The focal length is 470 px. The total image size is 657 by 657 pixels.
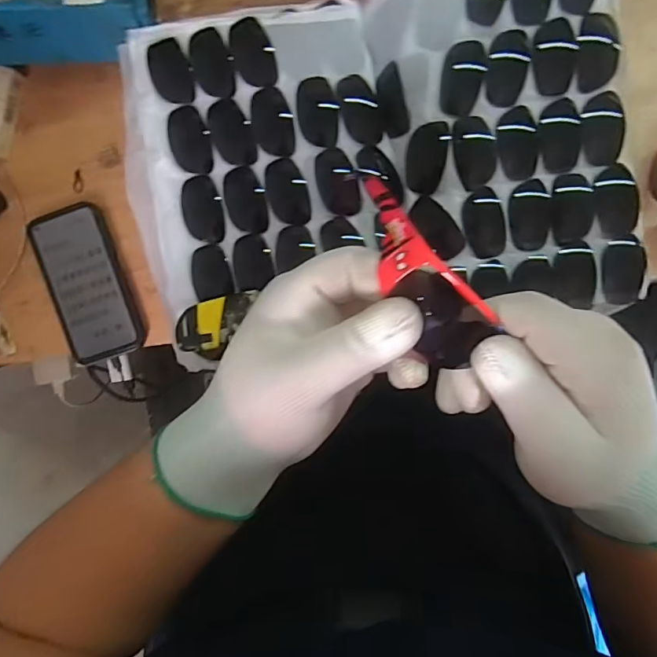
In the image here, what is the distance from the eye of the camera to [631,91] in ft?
1.591

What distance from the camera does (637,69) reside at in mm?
481

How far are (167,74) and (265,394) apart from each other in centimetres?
31.5

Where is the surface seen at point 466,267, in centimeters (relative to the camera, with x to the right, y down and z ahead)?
(11.4, -5.0, 38.3)

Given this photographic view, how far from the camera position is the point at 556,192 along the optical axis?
0.406 metres

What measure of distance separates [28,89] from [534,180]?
0.519m

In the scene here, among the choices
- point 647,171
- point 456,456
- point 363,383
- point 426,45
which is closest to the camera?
point 363,383

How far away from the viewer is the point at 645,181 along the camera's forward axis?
47.8 centimetres

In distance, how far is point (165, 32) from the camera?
0.384 m

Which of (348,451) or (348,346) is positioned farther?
(348,451)

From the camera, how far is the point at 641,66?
0.479 metres

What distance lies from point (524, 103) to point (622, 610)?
355 mm

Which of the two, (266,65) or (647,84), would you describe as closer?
(266,65)

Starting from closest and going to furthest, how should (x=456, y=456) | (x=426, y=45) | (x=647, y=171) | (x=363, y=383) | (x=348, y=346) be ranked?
(x=348, y=346) < (x=363, y=383) < (x=456, y=456) < (x=426, y=45) < (x=647, y=171)

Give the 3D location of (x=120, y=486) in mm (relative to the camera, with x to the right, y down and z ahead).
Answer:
(-129, 98, 289)

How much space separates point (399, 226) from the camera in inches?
7.91

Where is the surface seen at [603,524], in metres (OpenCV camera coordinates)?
(0.148, 0.106, 0.249)

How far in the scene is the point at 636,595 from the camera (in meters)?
0.255

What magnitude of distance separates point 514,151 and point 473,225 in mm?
78

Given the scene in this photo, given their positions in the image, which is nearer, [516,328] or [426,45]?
[516,328]

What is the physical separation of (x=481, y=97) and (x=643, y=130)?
0.787 feet

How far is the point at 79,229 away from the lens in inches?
19.66

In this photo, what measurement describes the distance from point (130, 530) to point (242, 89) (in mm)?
335
